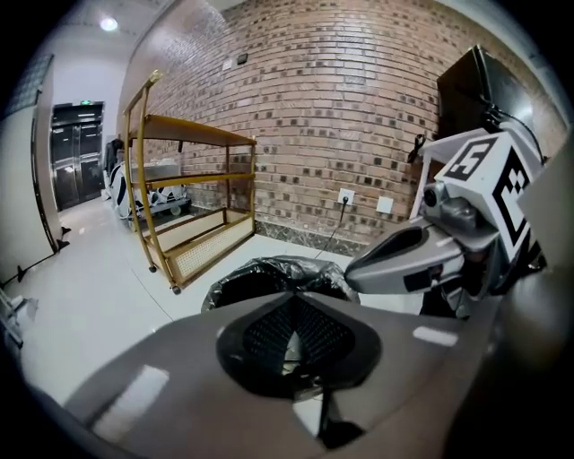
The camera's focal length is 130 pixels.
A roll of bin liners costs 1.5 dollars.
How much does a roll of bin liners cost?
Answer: A roll of bin liners costs 1.5 dollars.
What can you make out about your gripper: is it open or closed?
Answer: It looks closed.
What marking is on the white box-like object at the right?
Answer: Black-and-white square fiducial markers
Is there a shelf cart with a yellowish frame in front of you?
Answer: Yes, a cart with a yellowish frame stands near the wall.
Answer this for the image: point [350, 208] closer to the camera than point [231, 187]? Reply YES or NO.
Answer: YES
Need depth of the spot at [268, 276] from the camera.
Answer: It's 11.2 in away.
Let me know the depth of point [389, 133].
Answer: The depth is 22.5 in.
